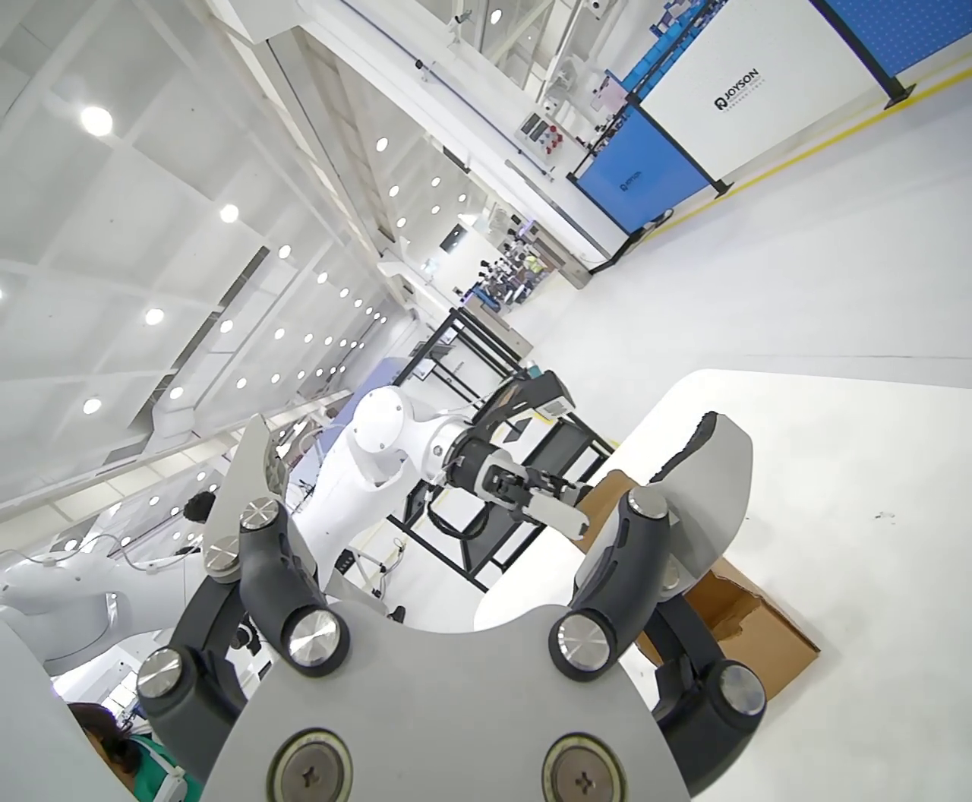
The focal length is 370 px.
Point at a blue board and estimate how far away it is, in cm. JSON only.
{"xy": [639, 176], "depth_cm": 331.1}
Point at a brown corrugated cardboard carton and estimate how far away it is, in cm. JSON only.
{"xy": [747, 625], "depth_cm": 24.7}
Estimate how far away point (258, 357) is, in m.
5.662
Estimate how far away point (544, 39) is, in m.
4.393
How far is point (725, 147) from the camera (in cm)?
272.0
